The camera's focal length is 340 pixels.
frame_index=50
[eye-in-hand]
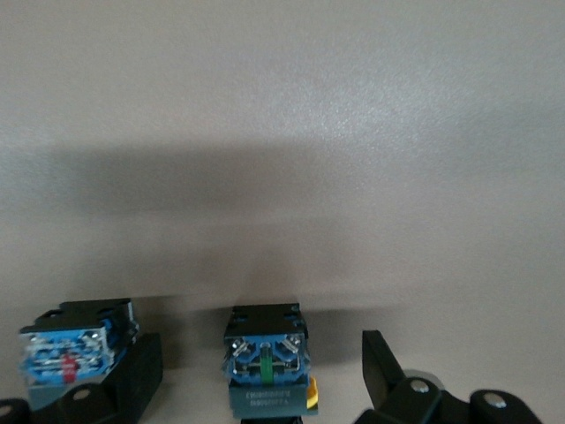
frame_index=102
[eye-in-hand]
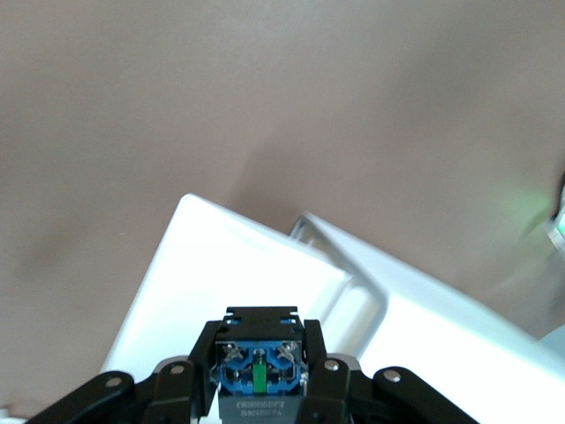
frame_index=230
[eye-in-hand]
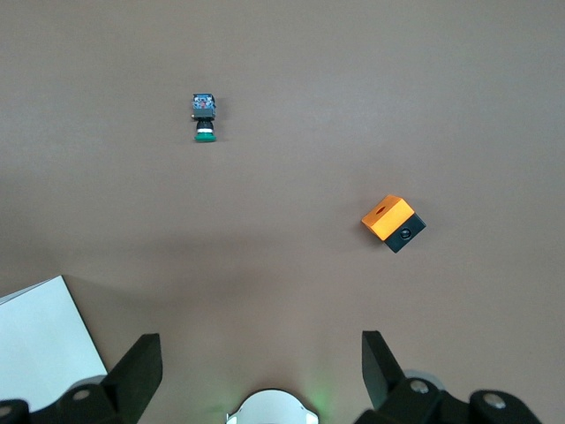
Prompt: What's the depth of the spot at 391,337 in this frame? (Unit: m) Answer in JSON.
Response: {"value_m": 0.688}

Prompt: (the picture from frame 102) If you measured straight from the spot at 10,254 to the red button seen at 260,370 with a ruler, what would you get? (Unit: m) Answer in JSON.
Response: {"value_m": 0.480}

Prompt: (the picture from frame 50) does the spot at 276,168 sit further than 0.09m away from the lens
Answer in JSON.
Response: {"value": true}

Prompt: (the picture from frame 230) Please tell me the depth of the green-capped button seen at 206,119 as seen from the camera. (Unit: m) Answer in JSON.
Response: {"value_m": 0.599}

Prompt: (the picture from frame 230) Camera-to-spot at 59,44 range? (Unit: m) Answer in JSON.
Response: {"value_m": 0.599}

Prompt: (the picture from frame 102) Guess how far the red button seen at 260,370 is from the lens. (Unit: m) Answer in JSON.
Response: {"value_m": 0.130}

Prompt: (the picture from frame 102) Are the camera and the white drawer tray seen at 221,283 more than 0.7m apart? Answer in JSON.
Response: {"value": false}

